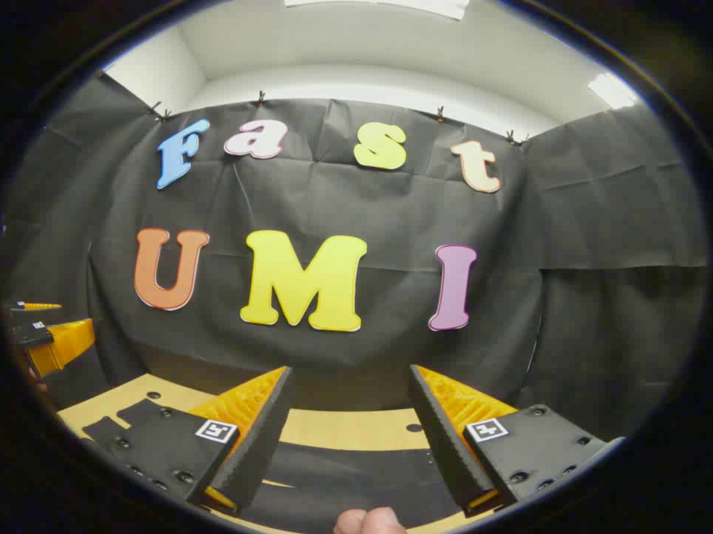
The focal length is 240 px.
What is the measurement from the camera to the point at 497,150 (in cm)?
93.7

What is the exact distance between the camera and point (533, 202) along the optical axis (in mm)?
863

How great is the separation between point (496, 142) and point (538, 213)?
50.8cm

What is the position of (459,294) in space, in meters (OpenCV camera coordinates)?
(0.336, 0.098, 0.725)

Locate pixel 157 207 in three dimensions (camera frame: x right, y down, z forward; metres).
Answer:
(-0.662, -0.233, 0.566)

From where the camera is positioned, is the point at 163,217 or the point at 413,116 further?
the point at 413,116

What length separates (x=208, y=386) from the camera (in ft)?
1.93

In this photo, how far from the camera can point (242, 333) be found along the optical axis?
1.991 ft

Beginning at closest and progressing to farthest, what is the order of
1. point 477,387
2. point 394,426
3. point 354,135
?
point 394,426
point 477,387
point 354,135

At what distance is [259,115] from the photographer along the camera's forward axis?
740mm

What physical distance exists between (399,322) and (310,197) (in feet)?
1.70

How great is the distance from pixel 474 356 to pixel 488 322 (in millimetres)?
145

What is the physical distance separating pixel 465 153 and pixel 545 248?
591mm

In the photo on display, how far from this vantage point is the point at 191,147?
2.067 feet

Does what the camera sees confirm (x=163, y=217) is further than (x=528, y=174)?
No

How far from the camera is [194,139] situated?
0.63m

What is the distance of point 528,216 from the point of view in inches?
33.87

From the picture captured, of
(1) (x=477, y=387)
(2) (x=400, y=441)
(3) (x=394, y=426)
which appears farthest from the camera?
(1) (x=477, y=387)

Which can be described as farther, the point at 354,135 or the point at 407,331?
the point at 354,135

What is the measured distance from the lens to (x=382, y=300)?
2.264ft

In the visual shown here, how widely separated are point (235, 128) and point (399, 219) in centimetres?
75.3

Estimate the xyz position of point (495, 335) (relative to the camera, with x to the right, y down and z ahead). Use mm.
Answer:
(513, 283, 744)

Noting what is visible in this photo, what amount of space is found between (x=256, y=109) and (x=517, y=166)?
1261 mm
